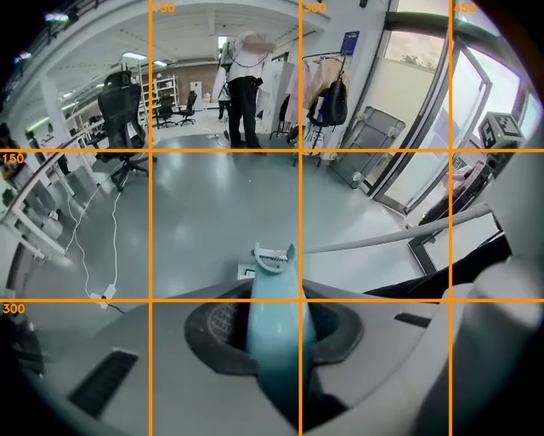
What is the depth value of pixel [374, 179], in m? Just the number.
1.60

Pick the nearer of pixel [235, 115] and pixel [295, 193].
pixel [295, 193]

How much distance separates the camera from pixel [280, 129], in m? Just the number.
2.39

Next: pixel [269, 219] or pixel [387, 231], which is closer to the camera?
pixel [269, 219]

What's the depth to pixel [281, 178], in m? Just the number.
1.47

